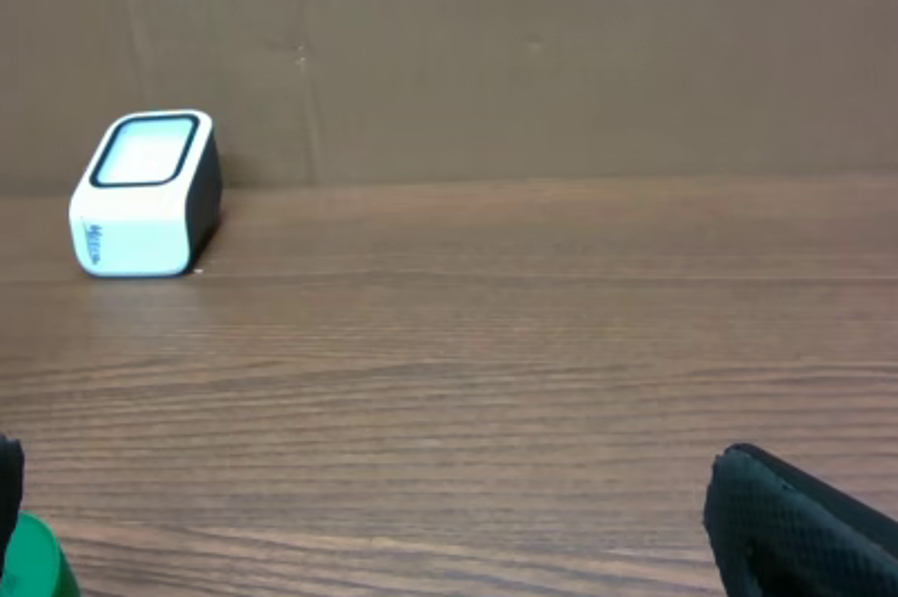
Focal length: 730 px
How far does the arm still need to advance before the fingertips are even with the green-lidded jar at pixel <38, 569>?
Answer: 7 cm
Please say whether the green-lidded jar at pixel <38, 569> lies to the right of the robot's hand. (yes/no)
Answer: no
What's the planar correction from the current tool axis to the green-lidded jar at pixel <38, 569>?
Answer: left: 9 cm; down: 11 cm
